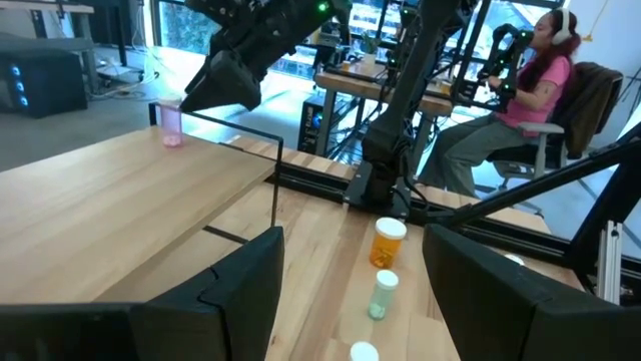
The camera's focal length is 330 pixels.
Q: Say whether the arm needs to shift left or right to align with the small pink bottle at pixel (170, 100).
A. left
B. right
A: A. left
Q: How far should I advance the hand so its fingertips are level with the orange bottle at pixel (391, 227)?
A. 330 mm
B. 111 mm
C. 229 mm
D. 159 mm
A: A. 330 mm
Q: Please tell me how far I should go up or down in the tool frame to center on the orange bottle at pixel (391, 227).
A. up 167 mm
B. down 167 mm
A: B. down 167 mm
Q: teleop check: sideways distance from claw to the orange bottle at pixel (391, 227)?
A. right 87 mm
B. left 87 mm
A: A. right 87 mm
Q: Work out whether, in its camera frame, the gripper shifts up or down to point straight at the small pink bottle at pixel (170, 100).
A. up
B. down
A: A. up
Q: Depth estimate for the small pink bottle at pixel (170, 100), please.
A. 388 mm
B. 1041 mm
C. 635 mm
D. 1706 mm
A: A. 388 mm
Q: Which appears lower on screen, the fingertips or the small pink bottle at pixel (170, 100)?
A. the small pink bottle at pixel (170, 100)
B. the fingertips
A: B. the fingertips
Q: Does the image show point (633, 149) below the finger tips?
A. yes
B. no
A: B. no
